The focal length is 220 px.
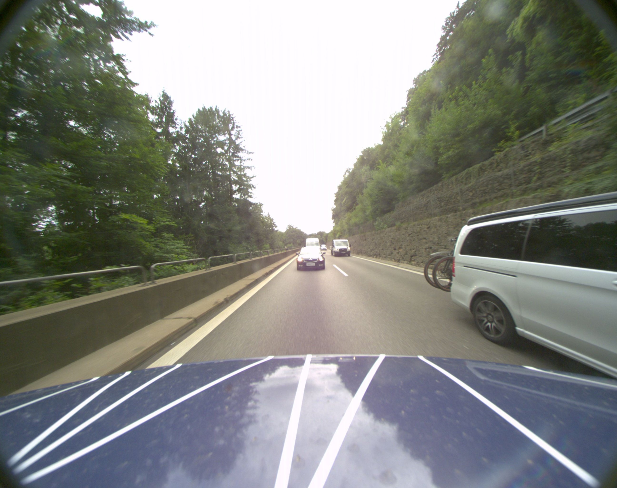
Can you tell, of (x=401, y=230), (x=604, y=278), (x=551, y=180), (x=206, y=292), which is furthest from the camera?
(x=401, y=230)

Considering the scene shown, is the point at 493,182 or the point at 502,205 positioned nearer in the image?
the point at 502,205

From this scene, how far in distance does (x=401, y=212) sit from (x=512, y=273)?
693 inches

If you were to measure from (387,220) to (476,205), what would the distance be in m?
10.9

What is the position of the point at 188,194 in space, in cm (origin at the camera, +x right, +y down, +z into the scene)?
(-1174, -499, 2100)

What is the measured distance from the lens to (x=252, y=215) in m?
33.4

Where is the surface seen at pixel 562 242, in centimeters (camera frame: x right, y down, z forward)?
(278, -5, 238)

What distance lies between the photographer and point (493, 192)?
9.58 metres

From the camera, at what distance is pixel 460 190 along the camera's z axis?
10555 millimetres

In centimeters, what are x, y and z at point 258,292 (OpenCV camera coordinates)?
(-186, 168, 785)

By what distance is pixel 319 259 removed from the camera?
48.9 ft

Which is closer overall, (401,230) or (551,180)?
(551,180)

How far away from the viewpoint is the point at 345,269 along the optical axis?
45.2 feet

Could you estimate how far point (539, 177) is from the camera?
764 centimetres

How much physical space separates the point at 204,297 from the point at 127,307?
8.35ft

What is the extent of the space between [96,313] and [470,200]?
14.0m

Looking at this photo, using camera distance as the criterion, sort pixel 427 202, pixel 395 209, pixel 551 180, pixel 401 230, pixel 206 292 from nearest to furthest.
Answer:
pixel 206 292 → pixel 551 180 → pixel 427 202 → pixel 401 230 → pixel 395 209

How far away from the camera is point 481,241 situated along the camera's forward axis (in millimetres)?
3367

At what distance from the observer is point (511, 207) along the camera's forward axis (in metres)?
7.37

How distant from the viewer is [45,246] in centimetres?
749

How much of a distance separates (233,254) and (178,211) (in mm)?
6706

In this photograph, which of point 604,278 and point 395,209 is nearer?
point 604,278

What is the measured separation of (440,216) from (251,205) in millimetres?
25904
